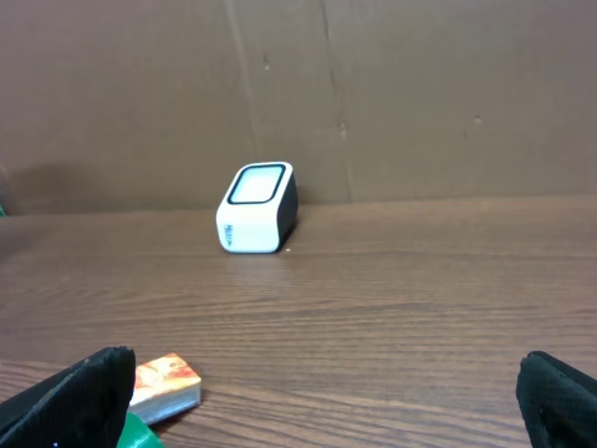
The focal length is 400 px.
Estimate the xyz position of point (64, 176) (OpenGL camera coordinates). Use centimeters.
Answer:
(-46.4, 9.5, -83.2)

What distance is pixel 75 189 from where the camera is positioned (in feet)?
2.757

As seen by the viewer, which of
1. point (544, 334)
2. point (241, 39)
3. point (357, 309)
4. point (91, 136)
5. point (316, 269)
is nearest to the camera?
point (544, 334)

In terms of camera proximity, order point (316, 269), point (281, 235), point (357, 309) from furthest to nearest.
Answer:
point (281, 235)
point (316, 269)
point (357, 309)

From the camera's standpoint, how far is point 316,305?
42.3 centimetres

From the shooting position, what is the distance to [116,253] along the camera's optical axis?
0.638 m

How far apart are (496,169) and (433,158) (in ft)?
0.295

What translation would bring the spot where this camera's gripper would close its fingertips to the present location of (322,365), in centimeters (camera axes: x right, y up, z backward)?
(1.5, -8.7, -25.2)

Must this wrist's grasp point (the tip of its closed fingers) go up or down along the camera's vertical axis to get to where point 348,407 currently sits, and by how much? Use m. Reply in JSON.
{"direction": "down", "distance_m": 0.104}

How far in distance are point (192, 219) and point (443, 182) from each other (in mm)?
418

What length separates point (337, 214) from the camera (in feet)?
2.028

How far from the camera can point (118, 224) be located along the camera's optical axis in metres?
0.753

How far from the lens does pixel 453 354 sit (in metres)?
0.326

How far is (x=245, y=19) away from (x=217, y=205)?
0.316 meters

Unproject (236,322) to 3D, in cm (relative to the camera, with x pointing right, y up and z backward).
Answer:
(-6.3, -10.2, -42.3)

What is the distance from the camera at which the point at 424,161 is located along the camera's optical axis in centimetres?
58.3

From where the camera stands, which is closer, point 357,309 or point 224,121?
point 357,309

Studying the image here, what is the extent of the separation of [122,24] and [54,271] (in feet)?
1.287

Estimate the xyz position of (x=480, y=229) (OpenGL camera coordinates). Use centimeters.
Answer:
(23.3, -0.7, -49.8)

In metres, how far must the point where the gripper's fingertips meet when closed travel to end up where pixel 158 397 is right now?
0.264

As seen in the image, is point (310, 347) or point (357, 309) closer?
point (310, 347)

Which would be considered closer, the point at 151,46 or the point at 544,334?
the point at 544,334

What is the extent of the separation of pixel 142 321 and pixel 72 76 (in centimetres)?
49.5

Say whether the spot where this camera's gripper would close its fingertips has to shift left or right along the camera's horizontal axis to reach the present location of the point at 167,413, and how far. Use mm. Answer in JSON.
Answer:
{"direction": "left", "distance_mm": 108}

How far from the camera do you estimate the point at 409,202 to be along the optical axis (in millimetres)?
608

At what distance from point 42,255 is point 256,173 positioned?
0.387m

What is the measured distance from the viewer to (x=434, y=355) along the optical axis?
32.9 centimetres
